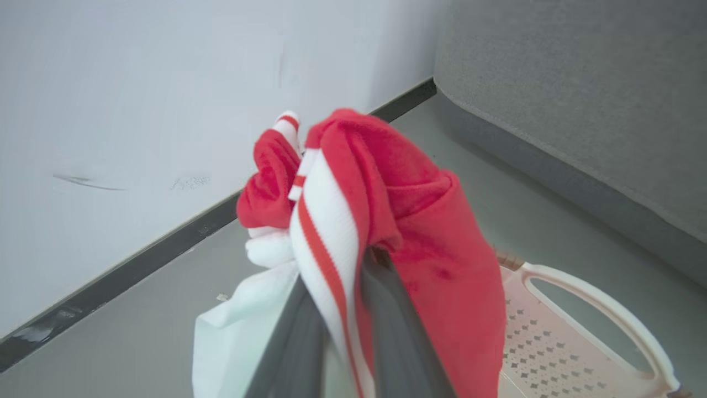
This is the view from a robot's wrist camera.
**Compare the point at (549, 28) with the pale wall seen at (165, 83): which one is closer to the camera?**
point at (549, 28)

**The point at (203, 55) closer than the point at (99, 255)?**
Yes.

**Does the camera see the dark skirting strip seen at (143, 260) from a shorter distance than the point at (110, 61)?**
No.

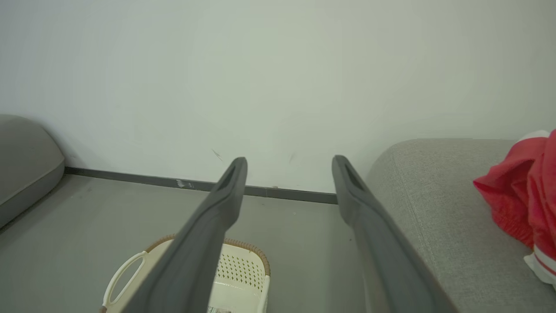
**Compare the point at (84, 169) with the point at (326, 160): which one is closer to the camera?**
point at (326, 160)

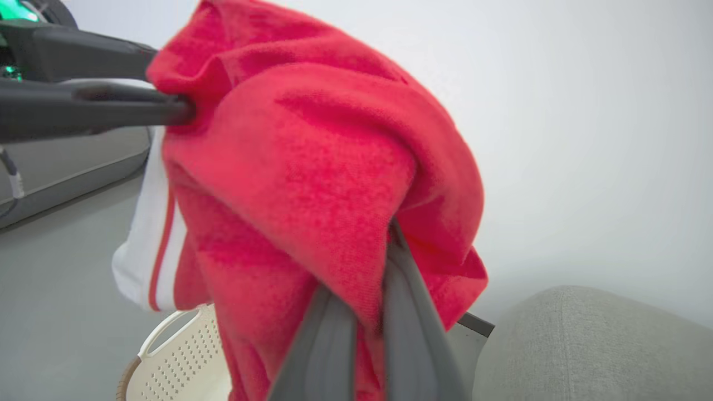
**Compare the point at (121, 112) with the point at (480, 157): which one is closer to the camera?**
point at (121, 112)

